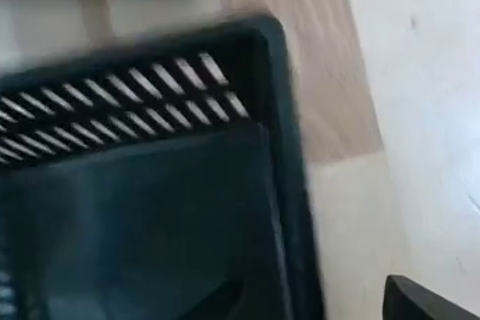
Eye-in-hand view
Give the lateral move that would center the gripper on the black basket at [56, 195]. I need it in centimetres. left 10.1 cm
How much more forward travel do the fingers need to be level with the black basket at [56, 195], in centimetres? about 8.3 cm
